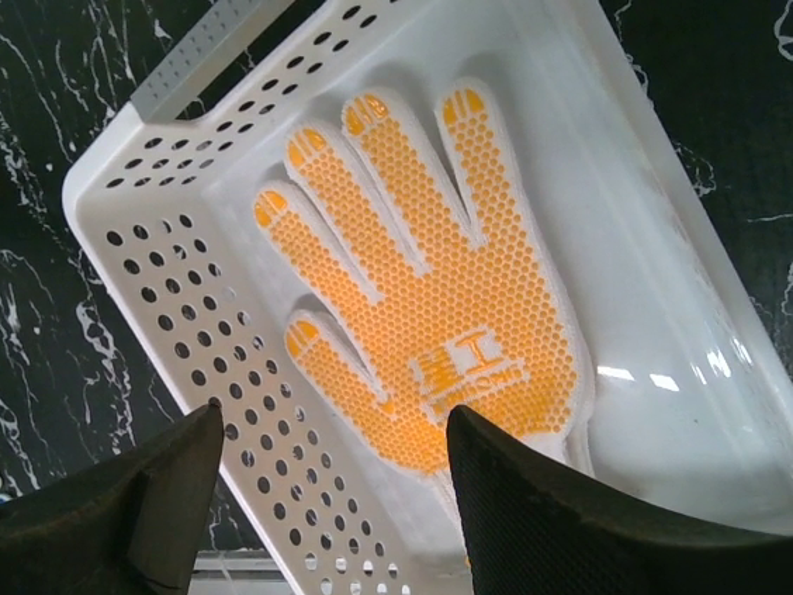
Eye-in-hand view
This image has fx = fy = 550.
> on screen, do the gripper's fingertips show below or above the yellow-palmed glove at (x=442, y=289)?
Below
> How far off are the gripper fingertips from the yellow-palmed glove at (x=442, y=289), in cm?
11.8 centimeters
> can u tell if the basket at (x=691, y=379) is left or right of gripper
Right
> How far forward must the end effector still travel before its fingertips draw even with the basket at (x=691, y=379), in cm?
5.7 centimeters
